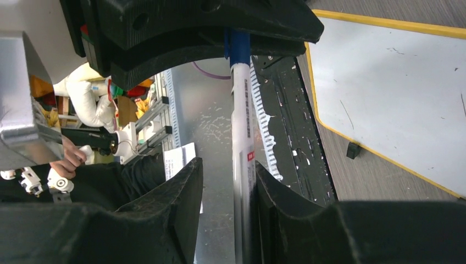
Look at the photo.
Prompt: What distance along the pointing axis separates the jaws from the whiteboard at x=389, y=71 (centimetres)?
Response: The gripper's remaining advance to be level with the whiteboard at x=389, y=71 is 12.4 cm.

Prompt: sideways offset the whiteboard at x=389, y=71 vs gripper
(in centimetres)
Response: The side-to-side move that centers the gripper on the whiteboard at x=389, y=71 is 16.9 cm to the right.

